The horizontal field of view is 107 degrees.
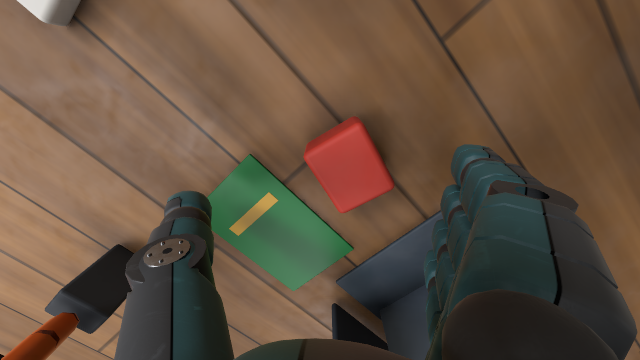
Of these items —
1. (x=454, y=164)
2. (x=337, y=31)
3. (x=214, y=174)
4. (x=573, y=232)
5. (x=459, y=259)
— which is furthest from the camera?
(x=214, y=174)

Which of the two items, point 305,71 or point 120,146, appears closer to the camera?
point 305,71

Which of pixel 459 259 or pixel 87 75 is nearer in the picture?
pixel 459 259

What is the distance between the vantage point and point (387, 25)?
6.58 inches

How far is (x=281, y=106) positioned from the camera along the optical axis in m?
0.191

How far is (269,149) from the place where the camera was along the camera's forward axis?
205 mm

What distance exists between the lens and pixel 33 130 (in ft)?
0.665

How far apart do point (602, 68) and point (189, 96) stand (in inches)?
12.36

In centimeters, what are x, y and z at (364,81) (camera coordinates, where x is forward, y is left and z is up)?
(18.2, -3.4, 7.6)

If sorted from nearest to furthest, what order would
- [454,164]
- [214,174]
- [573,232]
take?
1. [573,232]
2. [454,164]
3. [214,174]

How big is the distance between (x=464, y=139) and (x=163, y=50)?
0.247 meters

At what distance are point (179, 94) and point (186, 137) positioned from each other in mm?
35

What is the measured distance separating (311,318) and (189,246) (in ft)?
0.768

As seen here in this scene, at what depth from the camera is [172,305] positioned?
0.270 feet

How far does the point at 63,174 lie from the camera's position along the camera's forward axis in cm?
21.9

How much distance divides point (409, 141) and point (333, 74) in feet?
0.273

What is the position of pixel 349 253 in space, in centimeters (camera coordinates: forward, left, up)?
(24.9, -3.1, -7.7)

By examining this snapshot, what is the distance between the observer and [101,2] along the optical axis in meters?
0.165

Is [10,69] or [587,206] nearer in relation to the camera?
[10,69]

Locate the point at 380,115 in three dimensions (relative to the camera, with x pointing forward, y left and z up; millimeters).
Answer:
(192, -49, 52)

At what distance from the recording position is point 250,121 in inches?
7.72

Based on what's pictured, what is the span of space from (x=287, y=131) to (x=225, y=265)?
166mm

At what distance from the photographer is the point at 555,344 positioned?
0.121 ft
